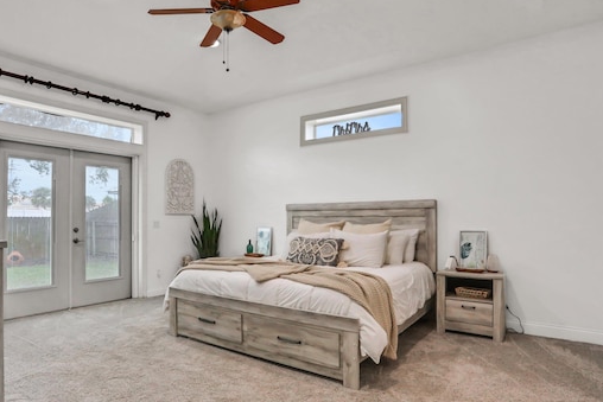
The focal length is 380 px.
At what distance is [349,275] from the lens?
2763 mm

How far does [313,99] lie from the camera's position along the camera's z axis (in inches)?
202

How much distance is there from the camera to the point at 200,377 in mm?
2530

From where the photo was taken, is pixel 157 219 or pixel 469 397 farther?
pixel 157 219

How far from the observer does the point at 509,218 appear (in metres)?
3.81

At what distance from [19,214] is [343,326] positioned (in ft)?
12.5

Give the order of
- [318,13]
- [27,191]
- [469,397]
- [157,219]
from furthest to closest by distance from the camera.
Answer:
[157,219] > [27,191] > [318,13] > [469,397]

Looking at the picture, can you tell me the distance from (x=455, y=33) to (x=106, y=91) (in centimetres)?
402

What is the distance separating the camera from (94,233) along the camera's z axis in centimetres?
473

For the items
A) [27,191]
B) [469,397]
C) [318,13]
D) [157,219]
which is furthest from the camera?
[157,219]

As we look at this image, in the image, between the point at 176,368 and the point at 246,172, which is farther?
the point at 246,172

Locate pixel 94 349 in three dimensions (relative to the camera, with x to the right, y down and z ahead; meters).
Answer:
(-1.75, 1.25, 3.07)

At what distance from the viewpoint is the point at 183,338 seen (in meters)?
3.37

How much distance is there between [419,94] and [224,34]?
86.3 inches

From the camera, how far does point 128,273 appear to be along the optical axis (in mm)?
5107

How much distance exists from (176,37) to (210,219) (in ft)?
9.88

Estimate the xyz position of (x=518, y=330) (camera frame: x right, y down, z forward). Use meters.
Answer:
(2.04, 1.23, 3.68)

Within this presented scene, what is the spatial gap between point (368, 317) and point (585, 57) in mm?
3084

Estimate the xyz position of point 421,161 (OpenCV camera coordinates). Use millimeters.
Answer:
(1314, -423, 4308)

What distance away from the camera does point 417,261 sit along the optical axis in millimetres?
4169

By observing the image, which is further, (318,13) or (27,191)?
(27,191)

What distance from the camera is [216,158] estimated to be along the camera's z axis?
6057 millimetres

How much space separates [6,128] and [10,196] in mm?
724
